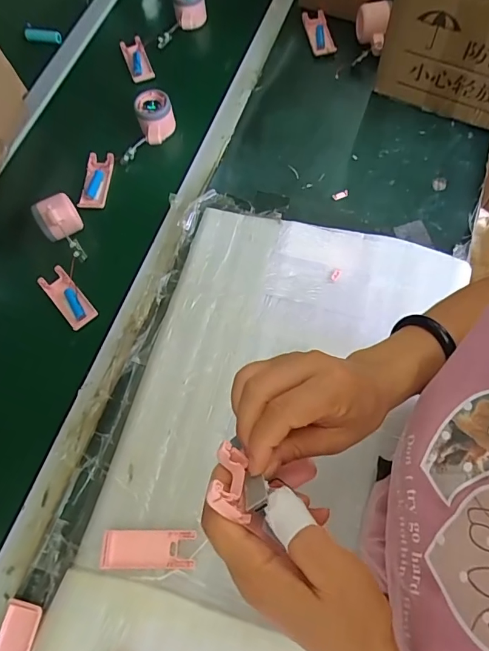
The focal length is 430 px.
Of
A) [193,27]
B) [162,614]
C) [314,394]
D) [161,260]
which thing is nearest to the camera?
[314,394]

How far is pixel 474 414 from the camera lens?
0.259 metres

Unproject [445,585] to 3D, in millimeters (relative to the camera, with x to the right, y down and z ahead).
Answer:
(112, 144, 238)

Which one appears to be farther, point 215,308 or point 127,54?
point 127,54

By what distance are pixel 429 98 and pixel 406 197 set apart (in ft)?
0.572

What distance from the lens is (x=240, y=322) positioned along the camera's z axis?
582 mm

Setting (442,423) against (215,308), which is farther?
(215,308)

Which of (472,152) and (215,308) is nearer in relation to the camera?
(215,308)

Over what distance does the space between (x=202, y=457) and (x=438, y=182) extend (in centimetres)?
53.4

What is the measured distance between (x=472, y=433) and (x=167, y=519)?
37.3cm

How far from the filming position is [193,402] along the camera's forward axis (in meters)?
0.548

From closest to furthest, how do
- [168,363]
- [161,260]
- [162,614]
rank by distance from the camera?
[162,614] → [168,363] → [161,260]

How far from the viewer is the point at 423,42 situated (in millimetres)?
617

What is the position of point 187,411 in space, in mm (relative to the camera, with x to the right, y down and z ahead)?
(-73, 109, 544)

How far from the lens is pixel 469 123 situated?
2.250 feet

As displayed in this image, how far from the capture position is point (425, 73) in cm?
65.1

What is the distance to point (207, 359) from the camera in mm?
568

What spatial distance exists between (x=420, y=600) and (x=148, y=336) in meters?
0.432

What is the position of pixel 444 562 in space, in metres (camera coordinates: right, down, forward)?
(0.115, 0.136, 0.245)

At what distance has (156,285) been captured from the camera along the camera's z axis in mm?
611

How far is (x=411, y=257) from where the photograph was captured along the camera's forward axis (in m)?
0.600

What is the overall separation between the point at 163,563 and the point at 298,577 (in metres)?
0.319

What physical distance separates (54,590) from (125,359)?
27.2 cm
